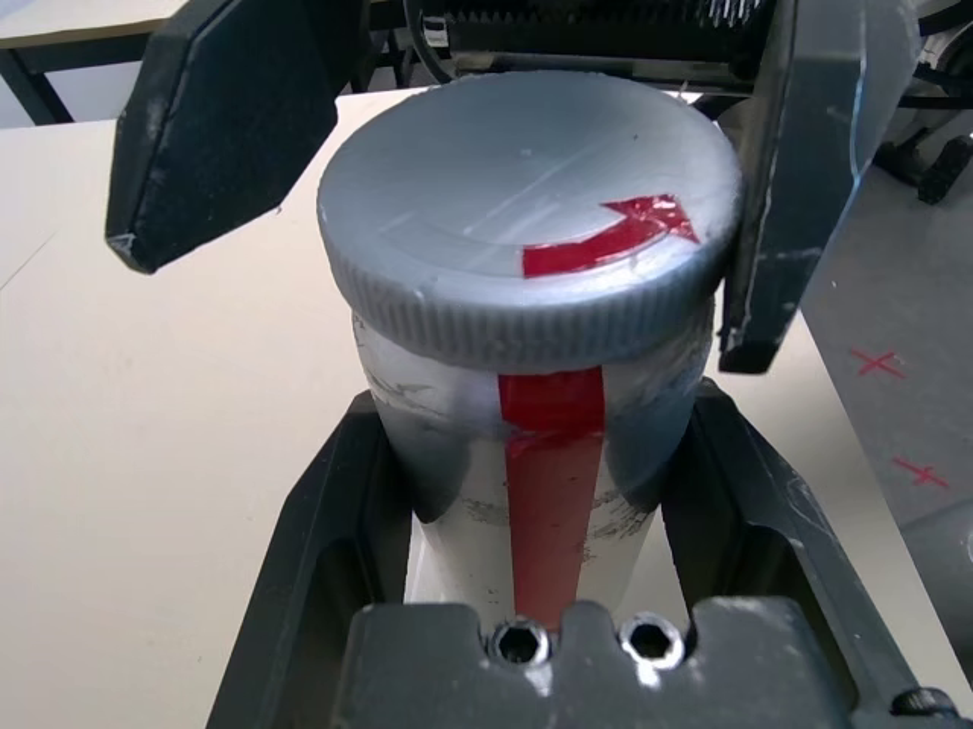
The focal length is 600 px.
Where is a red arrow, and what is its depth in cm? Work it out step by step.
Pixel: (657, 216)
Edge pixels: (523, 253), (685, 214)
Apparent span = sqrt((685 - 523)**2 + (253 - 214)**2) = 167 px
True span ~ 2.1 cm
Distance = focal length * true span / apparent span = 600 * 2.1 / 167 = 7.5 cm
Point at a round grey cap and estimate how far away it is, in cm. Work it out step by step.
Pixel: (522, 224)
Edge pixels: (320, 222), (736, 222)
Apparent span = 736 - 320 = 416 px
True span ~ 5.4 cm
Distance = focal length * true span / apparent span = 600 * 5.4 / 416 = 7.8 cm
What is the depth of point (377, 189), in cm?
8.2
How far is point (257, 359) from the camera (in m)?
0.387
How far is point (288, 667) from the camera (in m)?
0.073
